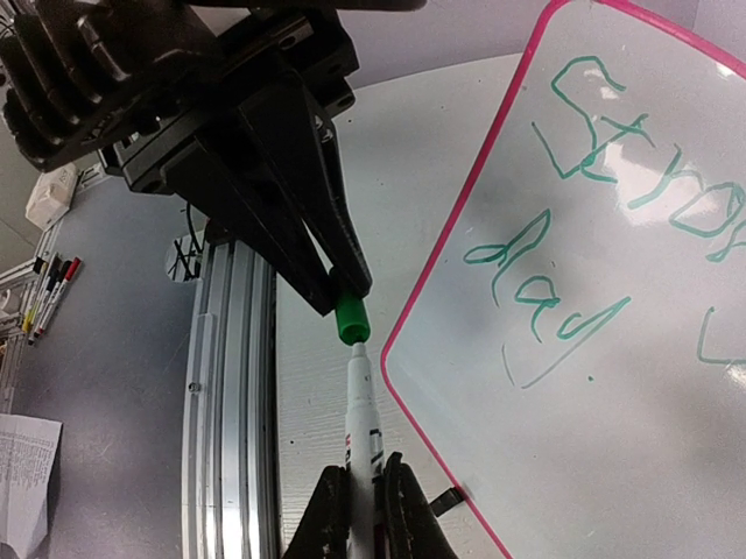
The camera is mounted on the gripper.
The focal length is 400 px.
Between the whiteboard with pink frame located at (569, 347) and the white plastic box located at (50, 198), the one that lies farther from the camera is the white plastic box.
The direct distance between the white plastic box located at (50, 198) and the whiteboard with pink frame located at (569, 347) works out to 872 mm.
